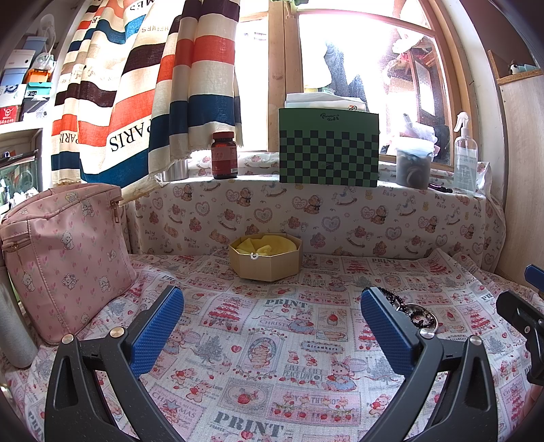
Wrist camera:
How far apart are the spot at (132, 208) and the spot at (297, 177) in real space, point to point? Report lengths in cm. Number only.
42.8

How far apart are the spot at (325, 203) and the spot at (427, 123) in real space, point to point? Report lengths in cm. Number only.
102.8

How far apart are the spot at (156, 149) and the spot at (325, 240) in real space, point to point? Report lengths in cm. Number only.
37.7

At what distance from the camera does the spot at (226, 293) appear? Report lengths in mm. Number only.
282

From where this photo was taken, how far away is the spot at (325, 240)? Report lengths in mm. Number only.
405

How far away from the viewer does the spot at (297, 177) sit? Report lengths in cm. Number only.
35.1

